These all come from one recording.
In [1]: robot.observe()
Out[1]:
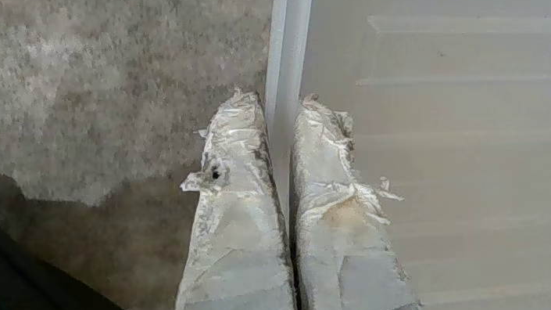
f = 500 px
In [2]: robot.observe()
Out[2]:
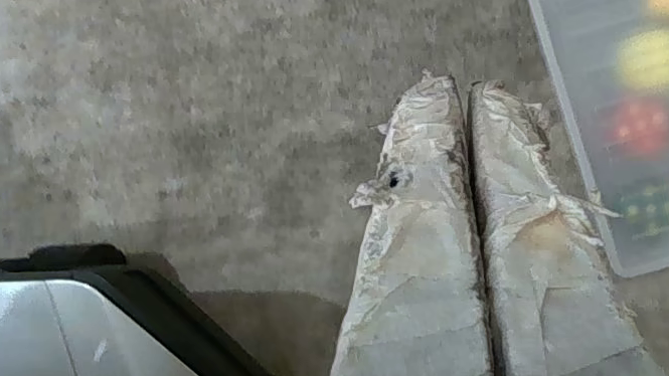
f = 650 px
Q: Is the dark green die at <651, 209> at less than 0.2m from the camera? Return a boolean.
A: False
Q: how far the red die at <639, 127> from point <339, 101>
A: 0.282m
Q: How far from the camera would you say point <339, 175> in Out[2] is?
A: 0.640m
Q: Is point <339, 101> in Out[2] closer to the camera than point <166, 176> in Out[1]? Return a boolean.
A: False
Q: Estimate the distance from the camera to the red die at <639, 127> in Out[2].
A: 0.537m
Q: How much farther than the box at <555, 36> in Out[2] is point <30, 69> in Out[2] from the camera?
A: 0.162m
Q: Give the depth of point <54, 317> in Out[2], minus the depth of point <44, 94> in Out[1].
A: -0.127m
